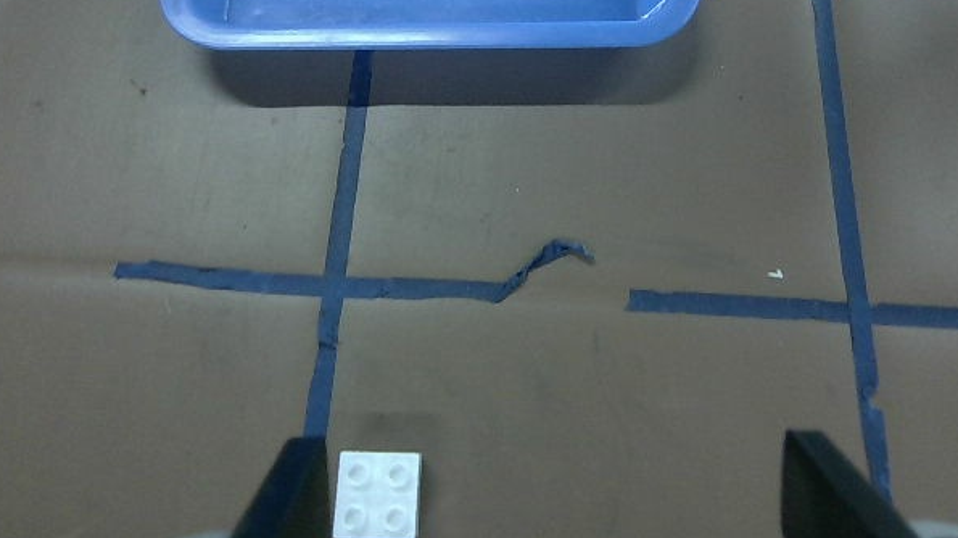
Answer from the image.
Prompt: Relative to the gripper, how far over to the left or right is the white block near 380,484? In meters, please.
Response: left by 0.058

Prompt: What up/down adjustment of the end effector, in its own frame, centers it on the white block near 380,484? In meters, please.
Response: down by 0.077

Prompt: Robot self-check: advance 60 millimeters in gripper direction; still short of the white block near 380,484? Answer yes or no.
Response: yes

